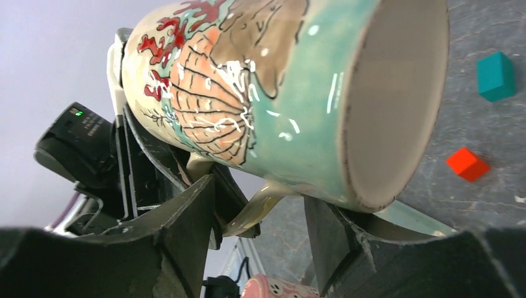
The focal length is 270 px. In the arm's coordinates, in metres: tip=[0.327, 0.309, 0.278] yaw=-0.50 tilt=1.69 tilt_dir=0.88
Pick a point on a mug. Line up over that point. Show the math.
Mug: pixel (289, 87)
Spot straight below the gripper: (258, 180)
Error right in the image ≈ 0.067 m
Error up in the image ≈ -0.039 m (as if seen from straight overhead; perspective puts the point's pixel above the landing spot)
Image right, in the arm's axes = (cos(yaw), sin(yaw)) = (cos(-0.50), sin(-0.50)) = (0.878, -0.479)
Image up, in the arm's axes = (-sin(yaw), cos(yaw)) = (0.479, 0.878)
Move = error right · image right + error up · image up = 0.067 · (0.878, -0.479) + (-0.039) · (0.479, 0.878) = (0.040, -0.066) m
Goal = tip + move = (0.327, 0.309) + (0.040, -0.066) = (0.367, 0.243) m
Distance to move = √(0.040² + (-0.066)²) = 0.077 m
Lined up already (within 0.02 m)? 0.077 ≥ 0.02, so no
